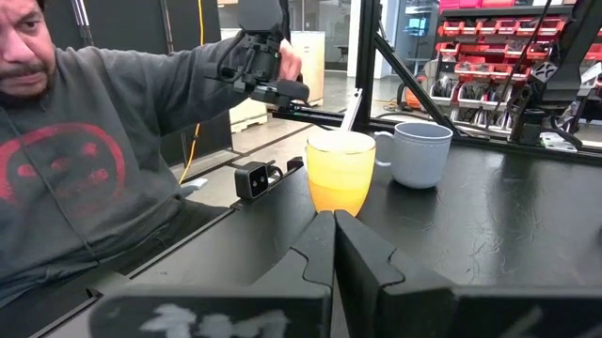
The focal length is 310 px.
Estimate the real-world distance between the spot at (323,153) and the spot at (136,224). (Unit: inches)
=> Just about 18.5 inches.
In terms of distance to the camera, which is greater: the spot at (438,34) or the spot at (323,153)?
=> The spot at (438,34), it's more distant.
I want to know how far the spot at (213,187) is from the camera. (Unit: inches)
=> Maybe 89.3 inches.
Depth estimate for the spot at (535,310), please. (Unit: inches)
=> Its depth is about 1.4 inches.
